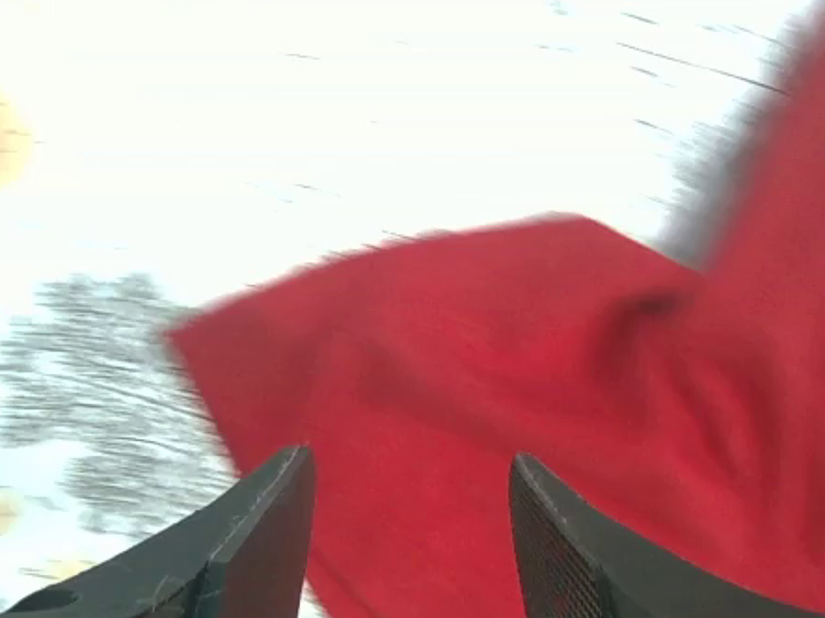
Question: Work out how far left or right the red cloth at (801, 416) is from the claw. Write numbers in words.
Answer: Right thirteen centimetres.

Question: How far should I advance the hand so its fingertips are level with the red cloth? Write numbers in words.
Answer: Six centimetres.

